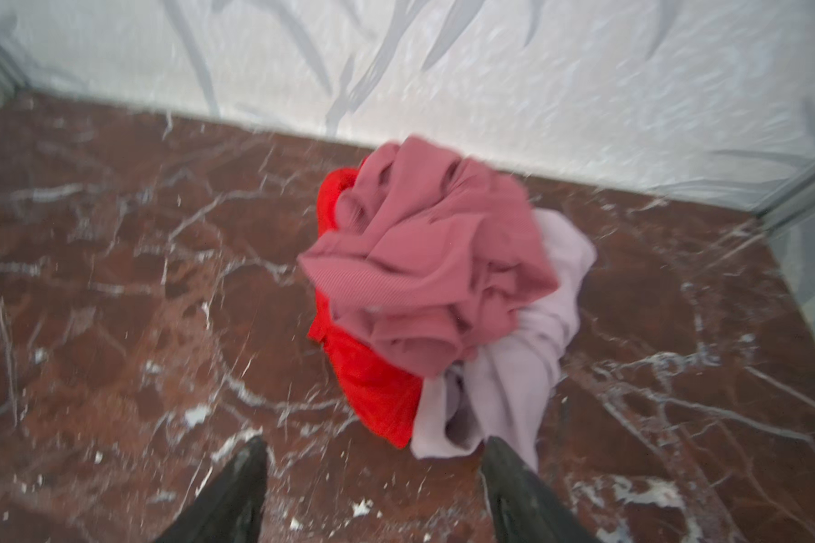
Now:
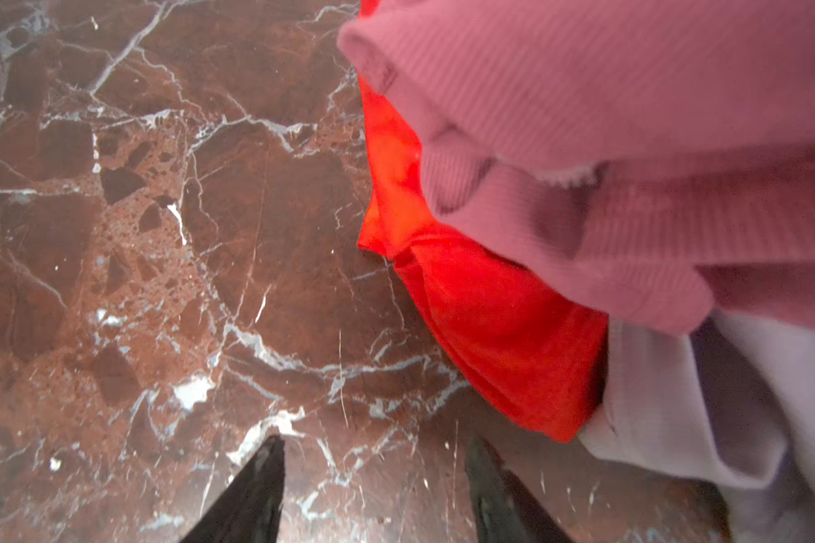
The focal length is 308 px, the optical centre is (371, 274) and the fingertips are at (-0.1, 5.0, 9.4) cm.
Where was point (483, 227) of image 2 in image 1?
[347, 326]
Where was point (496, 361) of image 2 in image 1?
[363, 395]
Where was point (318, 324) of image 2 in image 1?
[279, 379]
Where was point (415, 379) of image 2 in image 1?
[329, 414]
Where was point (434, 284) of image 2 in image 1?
[335, 353]
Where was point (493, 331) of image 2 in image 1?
[359, 377]
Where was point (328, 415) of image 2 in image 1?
[276, 433]
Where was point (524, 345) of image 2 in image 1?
[376, 386]
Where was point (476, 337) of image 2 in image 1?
[353, 381]
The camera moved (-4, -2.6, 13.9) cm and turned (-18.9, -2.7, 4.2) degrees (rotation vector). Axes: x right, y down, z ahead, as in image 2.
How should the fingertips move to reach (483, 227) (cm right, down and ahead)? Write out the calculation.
In image 1: (347, 326)
Lens distortion: small
Without the rotation = (347, 326) rotated by (18.9, 2.7, -4.2) degrees = (362, 225)
Shift in x = 362 - 483 = -121 px
Pixels from centre = 362 - 371 = -9 px
Depth = (focal length * move right - pixels from centre * move ahead) / shift = (308 * (-4) - (-9) * 13.9) / (-121) = (-1232 - (-125.1)) / (-121) = -1106.9 / (-121) = 9.1 cm
Right of the camera = (x - centre x) * depth / focal length = (483 - 371) * 9.1 / 308 = 3.3 cm
Down from the camera = (y - centre y) * depth / focal length = (227 - 274) * 9.1 / 308 = -1.4 cm
From the fingertips = (right, down, depth) - fingertips = (3.3, -1.4, 9.1) - (-0.1, 5.0, 9.4) = (3.4, -6.4, -0.3) cm
Would closing now pinch that exact spot? no
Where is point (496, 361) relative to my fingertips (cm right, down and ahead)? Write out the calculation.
In image 1: (363, 395)
Lens distortion: small
Without the rotation = (363, 395) rotated by (18.9, 2.7, -4.2) degrees = (382, 288)
Shift in x = 382 - 496 = -114 px
Pixels from centre = 382 - 371 = 11 px
Depth = (focal length * move right - pixels from centre * move ahead) / shift = (308 * (-4) - 11 * 13.9) / (-114) = (-1232 - 152.9) / (-114) = -1384.9 / (-114) = 12.1 cm
Right of the camera ~ 4.9 cm
Down from the camera ~ 3.2 cm
From the fingertips = (right, down, depth) - fingertips = (4.9, 3.2, 12.1) - (-0.1, 5.0, 9.4) = (5.0, -1.8, 2.7) cm
Would closing now pinch that exact spot? no
